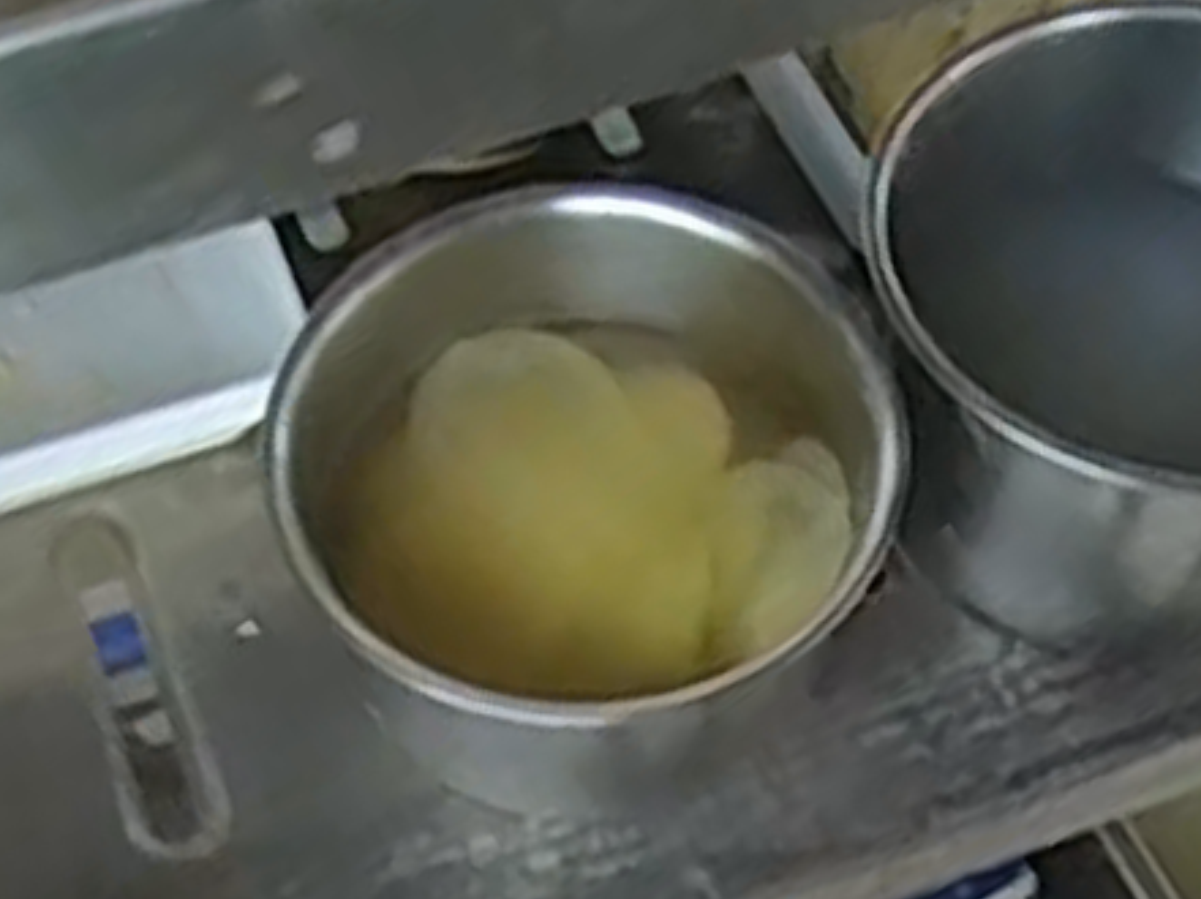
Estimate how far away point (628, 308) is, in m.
0.535
